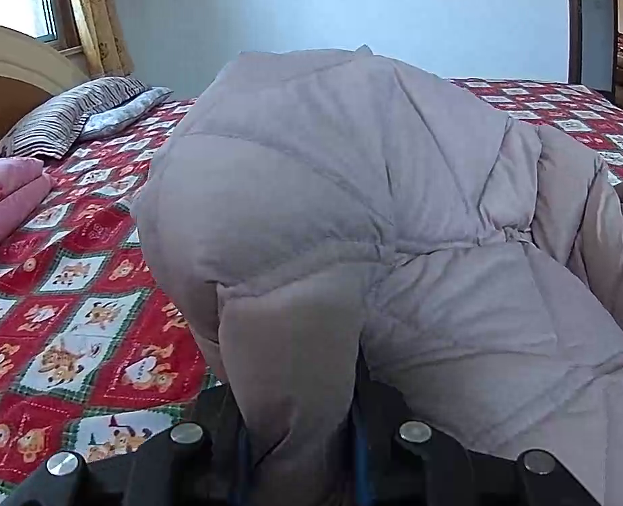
striped pillow pixel - <77, 118>
the spot at pixel <1, 137> camera range - 102.2 centimetres
